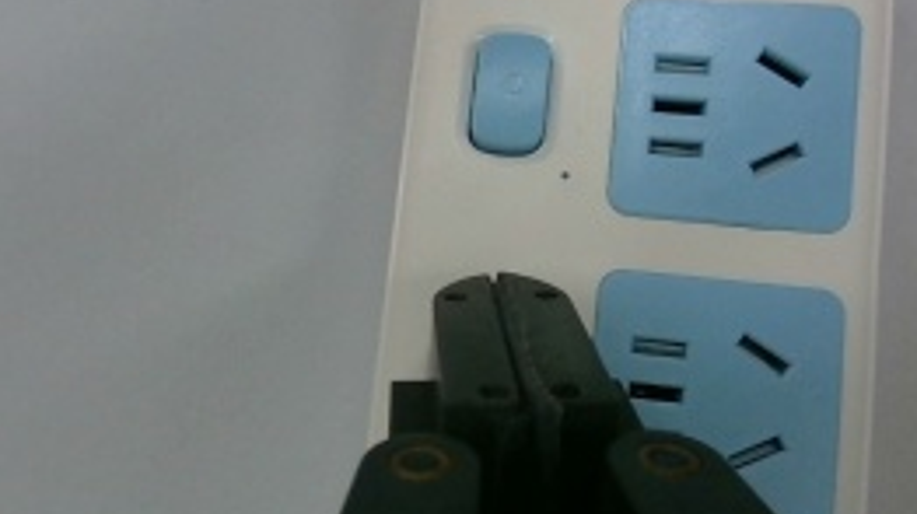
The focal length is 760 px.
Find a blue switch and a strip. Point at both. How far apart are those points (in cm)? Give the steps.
Blue switch: pixel (509, 89), depth ≈ 11.7 cm
Strip: pixel (446, 131), depth ≈ 12.0 cm
Offset across the image ≈ 1.1 cm
Depth offset = 12.0 - 11.7 = 0.3 cm
Straight-line distance = √(offset across the image² + depth offset²) = √(1.1² + 0.3²) = 1.1 cm
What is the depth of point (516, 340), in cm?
8.5
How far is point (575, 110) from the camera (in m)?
0.116
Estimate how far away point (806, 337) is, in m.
0.109
